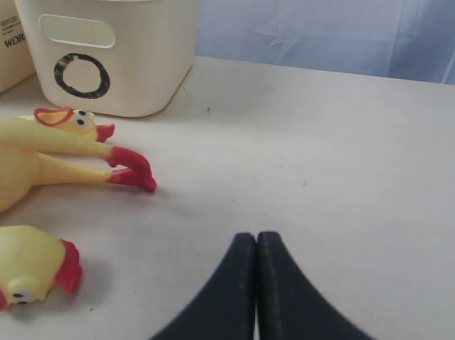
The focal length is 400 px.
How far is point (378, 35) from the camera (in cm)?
74.5
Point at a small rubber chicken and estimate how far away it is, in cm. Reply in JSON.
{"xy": [38, 260], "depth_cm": 27.4}
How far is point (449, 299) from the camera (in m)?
0.318
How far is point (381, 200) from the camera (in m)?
0.409
